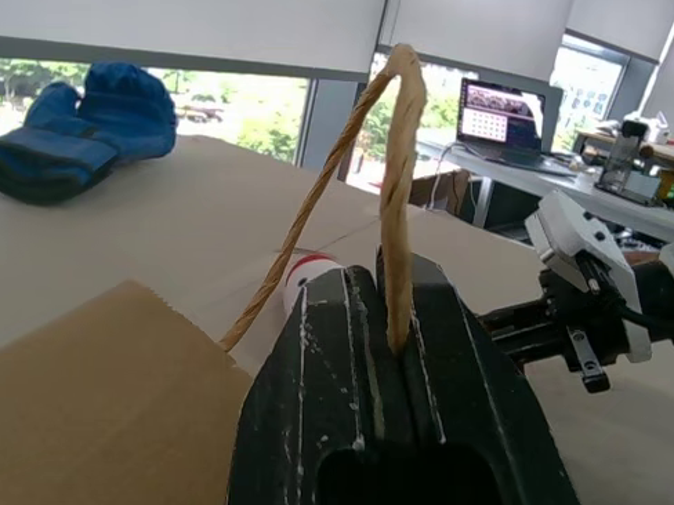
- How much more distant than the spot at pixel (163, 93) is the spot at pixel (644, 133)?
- About 61.5 centimetres further away.
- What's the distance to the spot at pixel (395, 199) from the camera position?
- Its depth is about 6.8 centimetres.
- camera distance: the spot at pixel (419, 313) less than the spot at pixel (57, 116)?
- Yes
